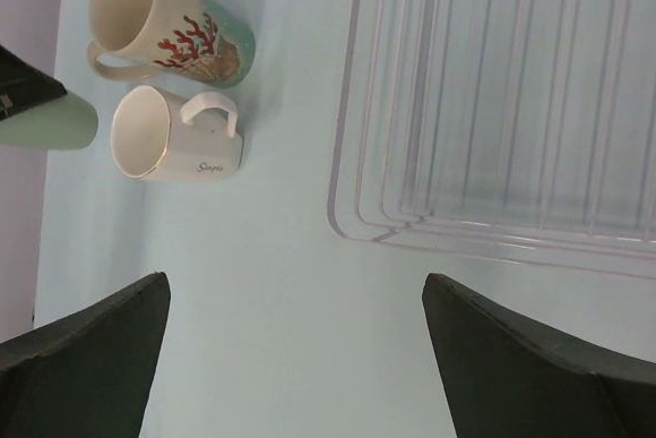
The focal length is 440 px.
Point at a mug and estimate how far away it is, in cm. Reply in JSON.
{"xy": [152, 17], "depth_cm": 35.1}
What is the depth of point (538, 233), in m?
0.319
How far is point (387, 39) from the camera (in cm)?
38.6
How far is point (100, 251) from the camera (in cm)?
61.1
